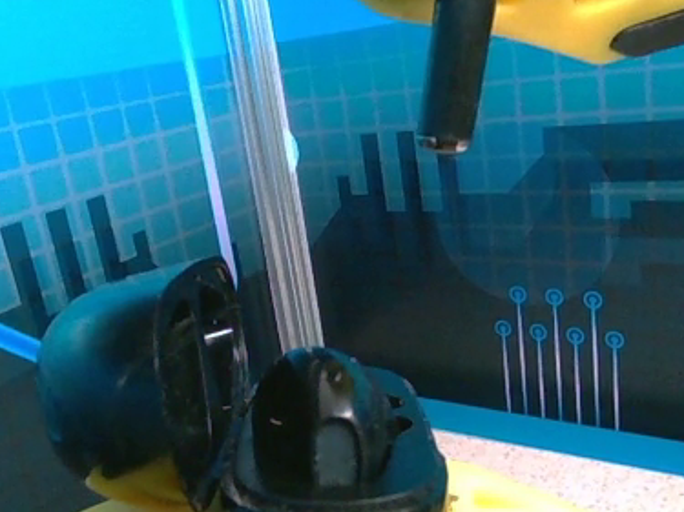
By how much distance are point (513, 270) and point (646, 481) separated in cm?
22.3

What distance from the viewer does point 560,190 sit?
657mm

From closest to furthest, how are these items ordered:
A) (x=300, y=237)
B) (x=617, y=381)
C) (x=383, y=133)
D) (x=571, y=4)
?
(x=571, y=4) < (x=617, y=381) < (x=383, y=133) < (x=300, y=237)

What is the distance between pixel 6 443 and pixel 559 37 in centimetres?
60.1

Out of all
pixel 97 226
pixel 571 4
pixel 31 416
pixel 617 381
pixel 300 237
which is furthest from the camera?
pixel 300 237

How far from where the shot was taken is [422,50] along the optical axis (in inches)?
26.92

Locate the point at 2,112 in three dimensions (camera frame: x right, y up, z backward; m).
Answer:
(-0.273, 0.116, -0.561)

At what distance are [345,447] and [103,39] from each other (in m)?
0.650

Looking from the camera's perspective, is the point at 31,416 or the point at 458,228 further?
the point at 458,228

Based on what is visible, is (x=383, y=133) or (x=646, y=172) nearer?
(x=646, y=172)

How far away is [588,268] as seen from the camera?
66.7 centimetres

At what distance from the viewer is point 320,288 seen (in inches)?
33.61

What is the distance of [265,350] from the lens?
84.2 cm

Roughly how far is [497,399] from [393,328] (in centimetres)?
13.8

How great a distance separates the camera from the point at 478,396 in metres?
0.781

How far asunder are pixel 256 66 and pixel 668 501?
0.570m

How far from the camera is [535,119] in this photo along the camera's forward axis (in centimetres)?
64.8

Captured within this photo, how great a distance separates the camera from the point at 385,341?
82.7cm

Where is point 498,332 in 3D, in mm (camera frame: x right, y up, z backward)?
(162, -79, -741)

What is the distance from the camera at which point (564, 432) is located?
2.324ft

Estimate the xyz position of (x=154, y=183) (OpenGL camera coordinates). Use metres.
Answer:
(-0.185, 0.072, -0.692)

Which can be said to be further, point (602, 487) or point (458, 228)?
point (458, 228)

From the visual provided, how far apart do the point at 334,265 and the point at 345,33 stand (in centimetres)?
26.1
